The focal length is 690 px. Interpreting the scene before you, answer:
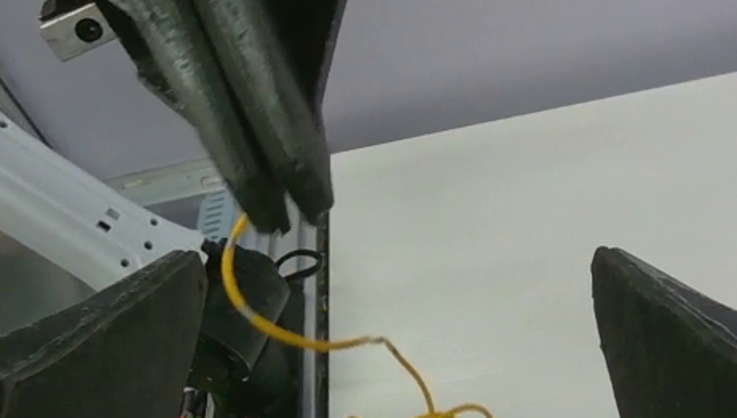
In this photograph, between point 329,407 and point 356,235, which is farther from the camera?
point 356,235

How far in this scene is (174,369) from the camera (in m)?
0.132

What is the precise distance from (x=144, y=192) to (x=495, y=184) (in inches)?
15.57

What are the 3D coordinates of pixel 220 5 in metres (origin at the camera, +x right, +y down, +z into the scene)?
(-0.022, -0.030, 0.101)

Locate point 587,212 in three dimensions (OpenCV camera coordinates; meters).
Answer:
(0.198, 0.003, 0.613)

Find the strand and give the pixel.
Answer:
(252, 316)

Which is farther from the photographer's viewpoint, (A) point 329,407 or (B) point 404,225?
(B) point 404,225

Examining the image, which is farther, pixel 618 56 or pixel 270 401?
pixel 618 56

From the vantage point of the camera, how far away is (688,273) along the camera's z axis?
1.787ft

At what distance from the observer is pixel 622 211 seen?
0.604 m

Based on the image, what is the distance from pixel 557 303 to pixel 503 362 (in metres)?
0.069

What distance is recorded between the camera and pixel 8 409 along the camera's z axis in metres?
0.078

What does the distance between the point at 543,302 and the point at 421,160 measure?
0.217 m

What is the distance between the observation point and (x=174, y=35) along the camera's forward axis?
4.02 inches

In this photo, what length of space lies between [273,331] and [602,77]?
47.9 centimetres

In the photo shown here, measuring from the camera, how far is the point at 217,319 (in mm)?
451

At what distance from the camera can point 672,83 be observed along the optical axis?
0.756 metres

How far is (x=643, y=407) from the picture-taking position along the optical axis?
115mm
